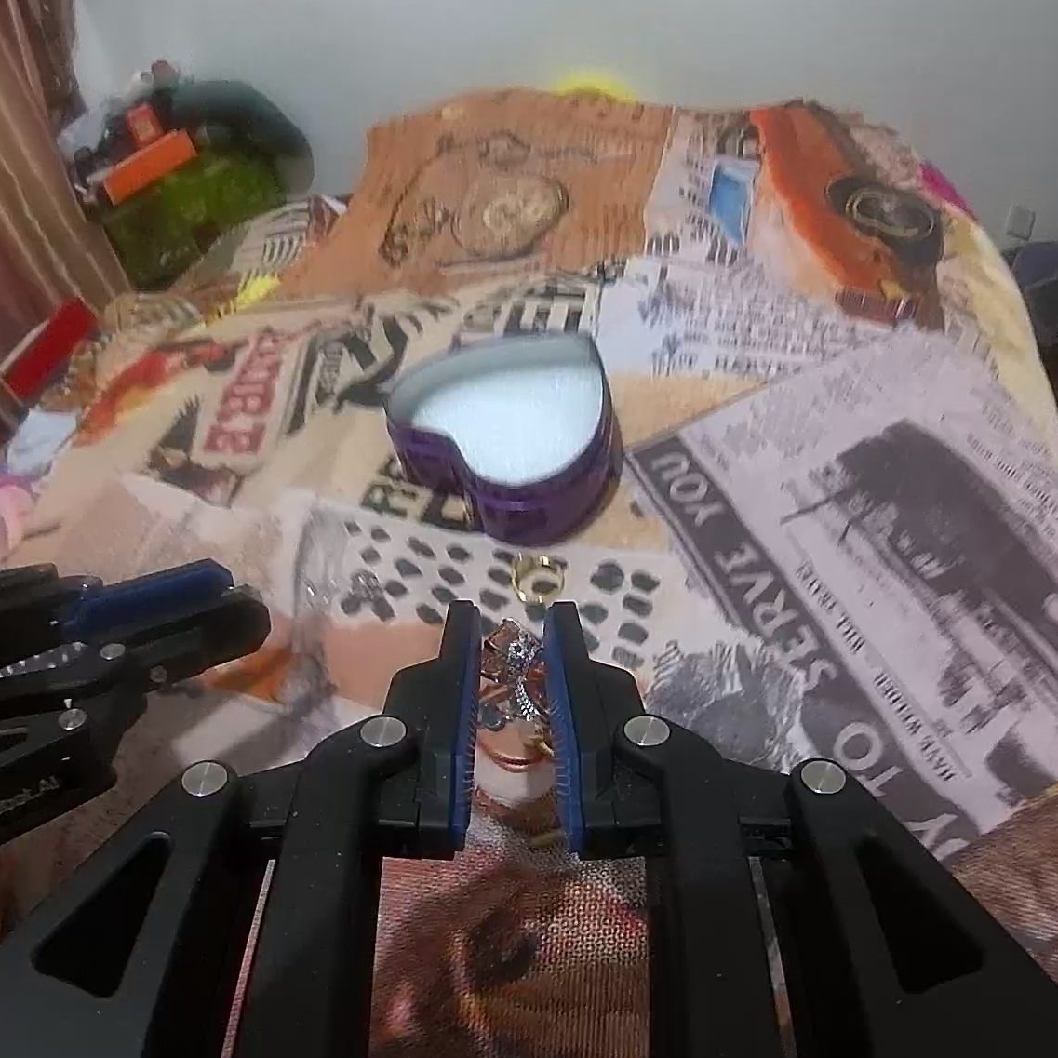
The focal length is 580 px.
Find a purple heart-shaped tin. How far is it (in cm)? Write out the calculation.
Position in the image: (512, 425)
Endpoints: (405, 470), (615, 417)
Size in pixels = sqrt((615 - 405)^2 + (470 - 417)^2) = 217 px
Actual size ≈ 9.4 cm
Depth = focal length * actual size / size in pixels = 580 * 9.4 / 217 = 25.1 cm
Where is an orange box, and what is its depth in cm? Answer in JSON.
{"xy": [171, 153], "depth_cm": 118.6}
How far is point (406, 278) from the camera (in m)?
0.552
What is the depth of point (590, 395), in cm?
23.7
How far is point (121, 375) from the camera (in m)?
0.414
